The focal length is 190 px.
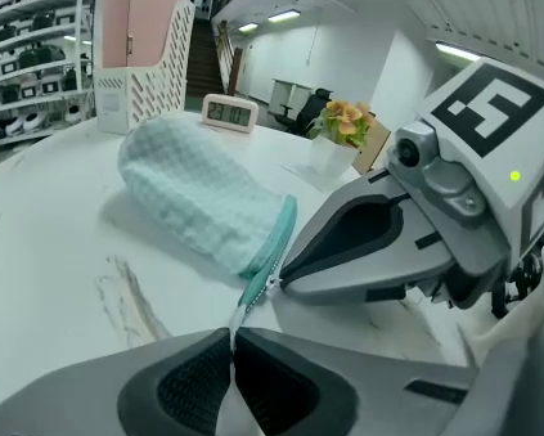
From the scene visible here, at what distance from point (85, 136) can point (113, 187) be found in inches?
8.93

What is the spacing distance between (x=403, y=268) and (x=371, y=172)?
0.272ft

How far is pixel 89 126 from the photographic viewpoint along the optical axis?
289mm

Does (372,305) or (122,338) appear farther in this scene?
(372,305)

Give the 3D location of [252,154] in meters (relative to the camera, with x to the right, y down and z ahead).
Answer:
(-0.034, -0.121, 0.364)

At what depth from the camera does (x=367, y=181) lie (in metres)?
0.15

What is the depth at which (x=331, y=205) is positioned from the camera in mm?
157

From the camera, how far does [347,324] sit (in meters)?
0.14

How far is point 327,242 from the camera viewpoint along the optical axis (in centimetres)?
14.2

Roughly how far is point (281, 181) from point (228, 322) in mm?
231

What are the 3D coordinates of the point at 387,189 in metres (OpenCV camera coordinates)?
(0.081, -0.020, 0.131)

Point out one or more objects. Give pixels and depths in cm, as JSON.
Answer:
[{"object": "teal zipper", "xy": [281, 246], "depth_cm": 16.8}, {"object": "clock", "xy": [233, 109], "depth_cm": 43.9}]

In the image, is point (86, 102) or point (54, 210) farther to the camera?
point (86, 102)

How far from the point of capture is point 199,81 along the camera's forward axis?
12.795 ft

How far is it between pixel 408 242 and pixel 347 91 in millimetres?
3799

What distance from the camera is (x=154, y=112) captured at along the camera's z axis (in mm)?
356

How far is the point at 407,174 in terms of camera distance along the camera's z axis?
0.400 ft

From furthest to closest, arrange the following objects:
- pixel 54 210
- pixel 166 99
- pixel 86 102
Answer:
1. pixel 86 102
2. pixel 166 99
3. pixel 54 210
